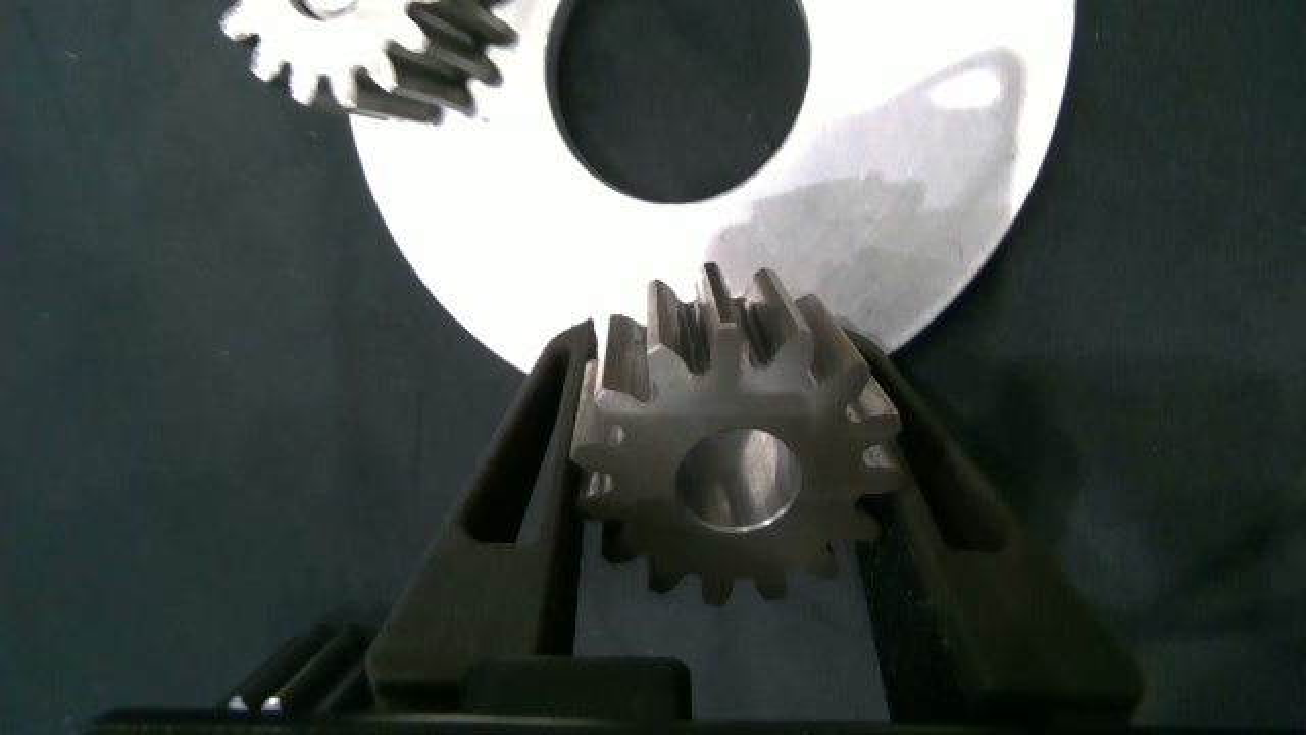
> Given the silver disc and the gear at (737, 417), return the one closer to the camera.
the gear
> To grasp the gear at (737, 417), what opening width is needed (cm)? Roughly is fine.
4 centimeters
